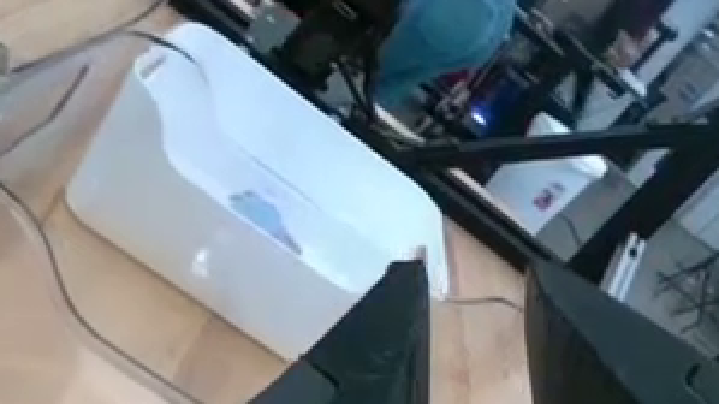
Please report the distance between the lens and the spot at pixel (624, 155).
Options: 80.5 centimeters | 299.4 centimeters | 155.3 centimeters
Answer: 80.5 centimeters
Need depth of the spot at pixel (253, 195) from the camera.
Options: 18.8 centimeters | 30.6 centimeters | 49.8 centimeters
Answer: 49.8 centimeters
Of the spot at pixel (371, 323) and the spot at pixel (443, 325), which has the smaller depth?
Options: the spot at pixel (443, 325) | the spot at pixel (371, 323)
Answer: the spot at pixel (371, 323)
What distance is the spot at pixel (448, 333) from the camera at?
Options: 100.4 centimeters | 58.3 centimeters
Answer: 58.3 centimeters
